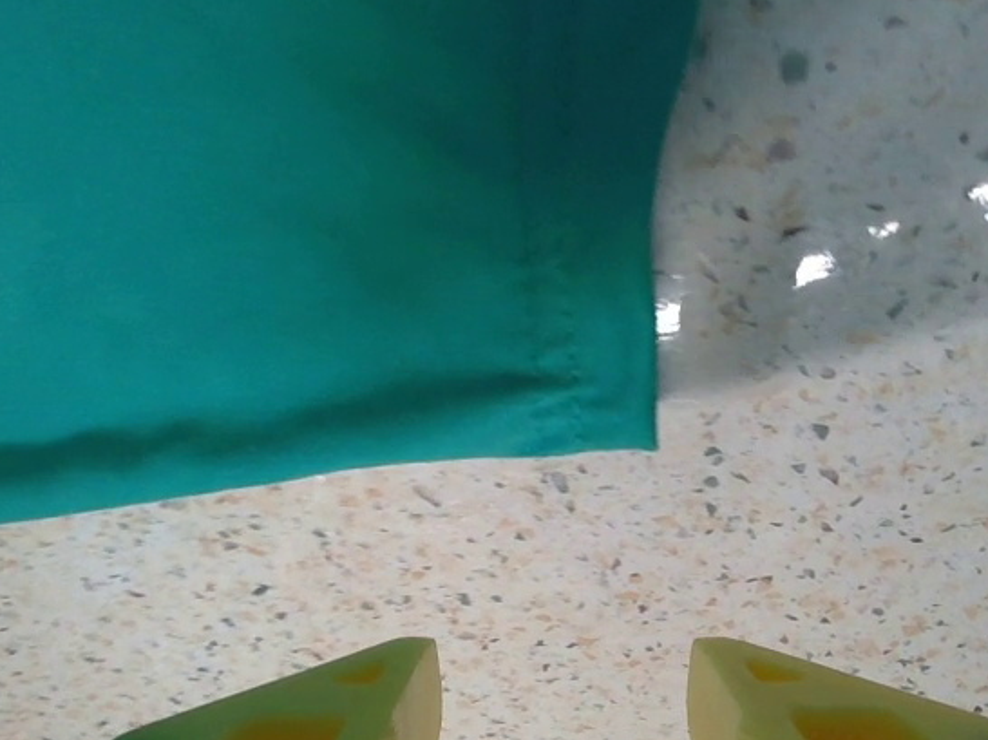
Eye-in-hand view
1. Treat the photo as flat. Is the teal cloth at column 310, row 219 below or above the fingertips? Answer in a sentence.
In the photo, the teal cloth at column 310, row 219 is above the fingertips.
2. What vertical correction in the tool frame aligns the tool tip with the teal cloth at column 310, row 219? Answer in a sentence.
The gripper's vertical error to the teal cloth at column 310, row 219, expressed in its own frame, is 51 mm up.
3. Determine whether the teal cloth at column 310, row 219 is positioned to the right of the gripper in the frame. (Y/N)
N
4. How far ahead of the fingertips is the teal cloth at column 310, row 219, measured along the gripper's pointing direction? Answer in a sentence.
Along the tool axis, the teal cloth at column 310, row 219 sits beyond the tool tip by 39 mm.
